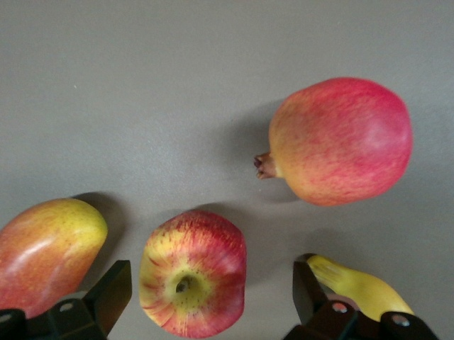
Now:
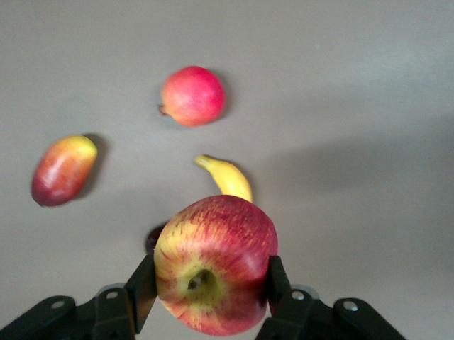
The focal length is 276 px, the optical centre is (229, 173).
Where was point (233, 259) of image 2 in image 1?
moved
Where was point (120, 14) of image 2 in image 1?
out of view
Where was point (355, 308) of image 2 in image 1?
on the gripper
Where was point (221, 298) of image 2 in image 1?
moved
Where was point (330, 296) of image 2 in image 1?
out of view
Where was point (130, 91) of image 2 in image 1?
[187, 119]
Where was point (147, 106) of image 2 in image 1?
[216, 151]
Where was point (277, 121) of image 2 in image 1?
out of view
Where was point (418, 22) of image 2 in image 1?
out of view
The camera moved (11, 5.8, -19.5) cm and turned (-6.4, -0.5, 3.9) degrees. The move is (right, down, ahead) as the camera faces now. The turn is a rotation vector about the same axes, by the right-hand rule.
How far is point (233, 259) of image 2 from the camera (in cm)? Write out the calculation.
In image 1: it moved, so can't triangulate
Depth by eye ~ 12.7 cm
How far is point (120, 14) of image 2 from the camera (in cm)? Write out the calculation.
In image 1: out of view, so can't triangulate
Depth by eye ~ 37.7 cm
